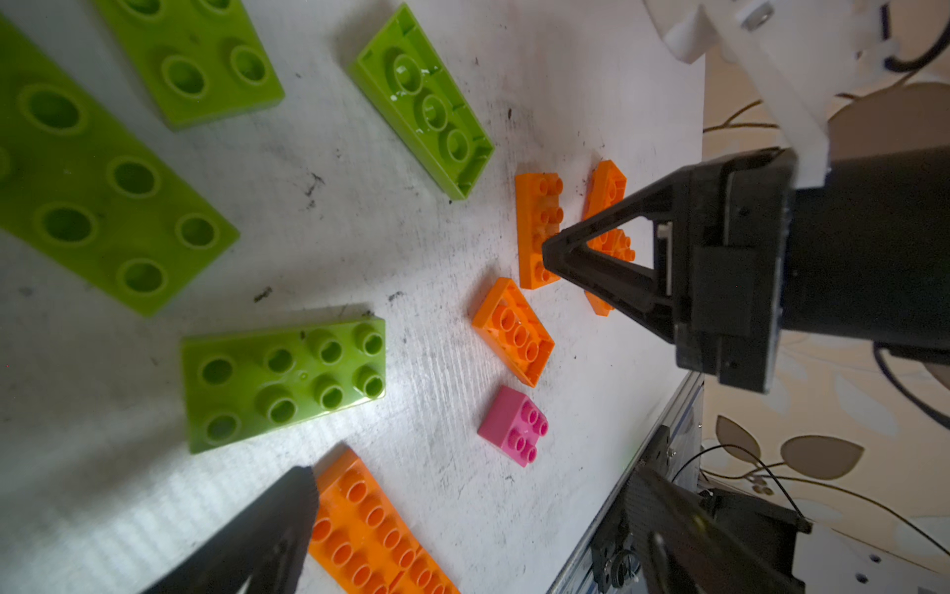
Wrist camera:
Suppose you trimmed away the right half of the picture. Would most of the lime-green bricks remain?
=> yes
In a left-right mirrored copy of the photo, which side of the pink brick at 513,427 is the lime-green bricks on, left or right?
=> right
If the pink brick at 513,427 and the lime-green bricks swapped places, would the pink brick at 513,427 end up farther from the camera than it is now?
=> no
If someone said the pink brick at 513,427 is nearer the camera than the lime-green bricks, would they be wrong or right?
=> wrong
